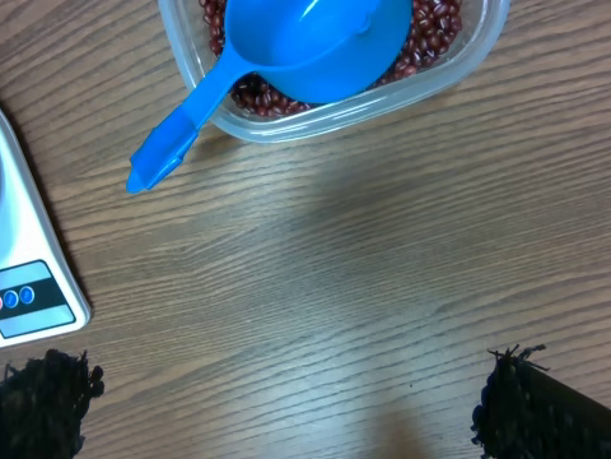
the surface at x=239, y=24 compared to the surface at x=509, y=383, nearer: the surface at x=509, y=383
the surface at x=354, y=348 depth estimate: 31cm
the surface at x=420, y=352–the surface at x=239, y=24 distance: 25cm
Distance (the surface at x=354, y=348, the surface at x=172, y=291): 14cm
the surface at x=172, y=291 depth (from camera): 31cm
the surface at x=564, y=176 depth: 27cm
the surface at x=150, y=310 camera depth: 32cm
